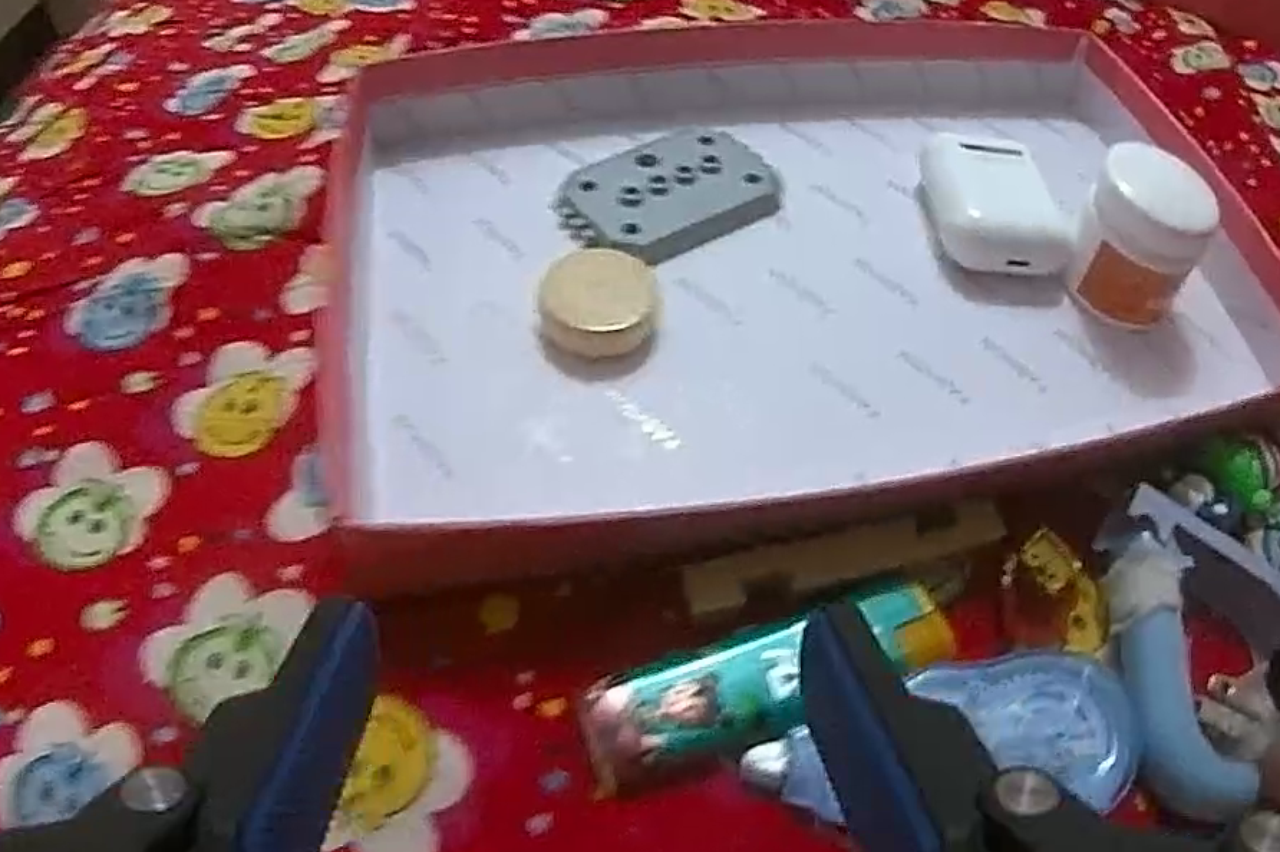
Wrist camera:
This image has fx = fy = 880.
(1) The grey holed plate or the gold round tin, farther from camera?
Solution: The grey holed plate
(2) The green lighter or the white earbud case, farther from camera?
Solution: The white earbud case
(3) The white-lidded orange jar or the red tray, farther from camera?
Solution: The white-lidded orange jar
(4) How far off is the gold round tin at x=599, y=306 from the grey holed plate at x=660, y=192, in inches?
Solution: ~2.1 inches
